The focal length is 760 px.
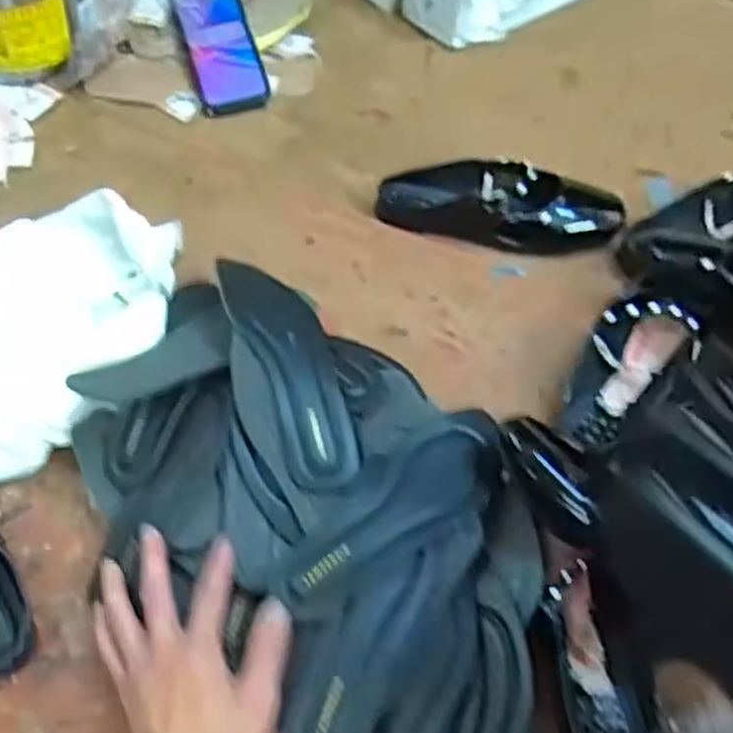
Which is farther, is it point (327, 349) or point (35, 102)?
point (35, 102)

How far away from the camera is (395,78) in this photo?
95.9cm

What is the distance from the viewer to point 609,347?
716 mm

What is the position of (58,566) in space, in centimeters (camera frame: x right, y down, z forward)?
(-23.6, 15.2, 53.6)

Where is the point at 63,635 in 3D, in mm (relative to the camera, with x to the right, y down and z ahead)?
(-221, 196, 505)

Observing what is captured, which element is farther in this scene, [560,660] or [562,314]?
[562,314]

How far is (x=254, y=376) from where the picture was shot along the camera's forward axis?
1.890 ft

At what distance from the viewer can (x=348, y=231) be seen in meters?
0.80

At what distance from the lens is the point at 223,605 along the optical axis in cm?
48.4

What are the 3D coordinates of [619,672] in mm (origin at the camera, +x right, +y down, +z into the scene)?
(173, 215, 535)

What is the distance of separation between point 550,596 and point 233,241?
0.45 metres

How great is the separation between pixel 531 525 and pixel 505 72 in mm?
616

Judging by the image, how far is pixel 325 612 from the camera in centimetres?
48.5

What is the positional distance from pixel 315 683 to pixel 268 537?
0.12 m

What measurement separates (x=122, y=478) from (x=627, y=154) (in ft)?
2.15

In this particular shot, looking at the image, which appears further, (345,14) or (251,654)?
(345,14)

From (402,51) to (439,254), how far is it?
31.5 centimetres

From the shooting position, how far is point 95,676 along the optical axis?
0.49m

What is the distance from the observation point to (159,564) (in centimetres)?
49.8

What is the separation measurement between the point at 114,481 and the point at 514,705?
324 millimetres

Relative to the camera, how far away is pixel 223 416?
0.57m

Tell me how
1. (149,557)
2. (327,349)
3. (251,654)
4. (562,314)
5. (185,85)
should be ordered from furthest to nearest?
(185,85)
(562,314)
(327,349)
(149,557)
(251,654)

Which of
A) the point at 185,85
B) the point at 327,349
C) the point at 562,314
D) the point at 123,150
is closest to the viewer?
the point at 327,349
